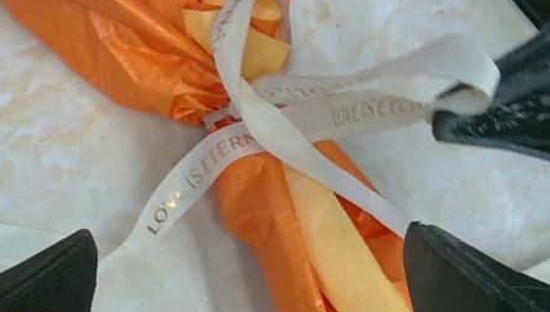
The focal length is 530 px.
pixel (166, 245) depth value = 33.5 centimetres
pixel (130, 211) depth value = 33.2 centimetres
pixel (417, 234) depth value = 14.9 centimetres
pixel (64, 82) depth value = 33.7 centimetres
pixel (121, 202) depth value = 33.1 centimetres
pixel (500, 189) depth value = 44.3 centimetres
